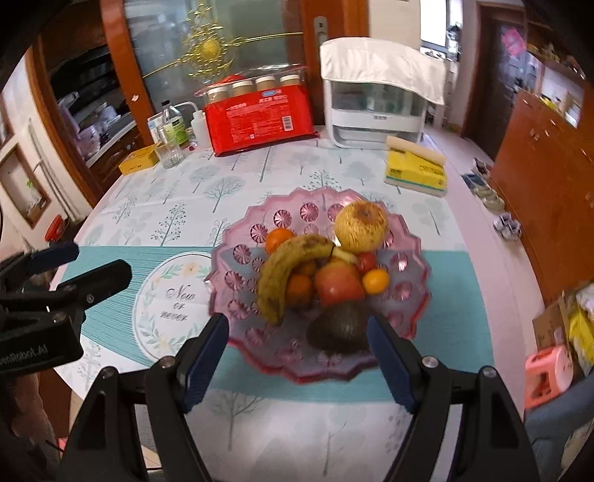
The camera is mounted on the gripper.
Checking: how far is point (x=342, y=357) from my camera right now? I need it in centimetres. It's about 21.7 cm away.
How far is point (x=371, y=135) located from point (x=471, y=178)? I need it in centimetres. About 179.0 cm, straight-line.
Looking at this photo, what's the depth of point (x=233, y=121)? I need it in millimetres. It's roughly 509 mm from the lens.
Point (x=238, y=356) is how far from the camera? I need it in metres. The camera is 0.272 m from point (x=238, y=356).
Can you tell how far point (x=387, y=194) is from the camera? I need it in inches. Point (x=387, y=194) sits about 16.7 in away.
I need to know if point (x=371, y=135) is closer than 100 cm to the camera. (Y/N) Y
